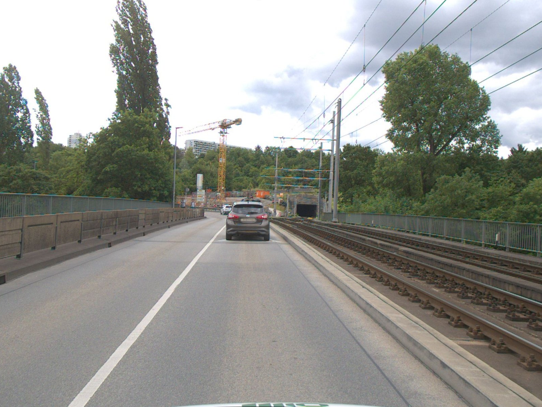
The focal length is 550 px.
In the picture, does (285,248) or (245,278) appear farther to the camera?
(285,248)

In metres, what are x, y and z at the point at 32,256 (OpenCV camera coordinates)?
(-5.09, 1.08, 11.53)

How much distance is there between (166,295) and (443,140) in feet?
250

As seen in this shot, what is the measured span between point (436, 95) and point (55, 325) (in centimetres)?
7667

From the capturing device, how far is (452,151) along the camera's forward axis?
76.5 metres

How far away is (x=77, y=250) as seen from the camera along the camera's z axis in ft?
45.3

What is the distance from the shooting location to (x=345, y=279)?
10.00m

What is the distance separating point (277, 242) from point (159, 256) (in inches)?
273

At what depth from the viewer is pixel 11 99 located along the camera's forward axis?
226 feet

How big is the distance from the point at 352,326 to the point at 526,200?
59817 mm

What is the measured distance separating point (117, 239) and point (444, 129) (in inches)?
2567

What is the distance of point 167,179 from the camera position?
5494 cm

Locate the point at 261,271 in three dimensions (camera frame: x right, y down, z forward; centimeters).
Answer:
(-21, 141, 1202)

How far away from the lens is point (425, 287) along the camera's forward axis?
35.2 ft

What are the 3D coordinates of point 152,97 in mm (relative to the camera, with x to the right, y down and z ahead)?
(-15242, -12984, 69722)

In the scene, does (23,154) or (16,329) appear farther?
(23,154)

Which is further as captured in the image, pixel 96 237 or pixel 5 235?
pixel 96 237

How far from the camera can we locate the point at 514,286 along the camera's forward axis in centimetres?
1058

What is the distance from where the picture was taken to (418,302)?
897 centimetres

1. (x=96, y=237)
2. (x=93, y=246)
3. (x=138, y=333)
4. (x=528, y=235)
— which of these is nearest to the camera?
(x=138, y=333)

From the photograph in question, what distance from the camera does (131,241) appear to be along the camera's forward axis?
19.2 metres

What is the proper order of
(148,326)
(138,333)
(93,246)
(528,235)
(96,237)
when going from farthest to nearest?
1. (528,235)
2. (96,237)
3. (93,246)
4. (148,326)
5. (138,333)

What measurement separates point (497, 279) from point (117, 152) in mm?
45925
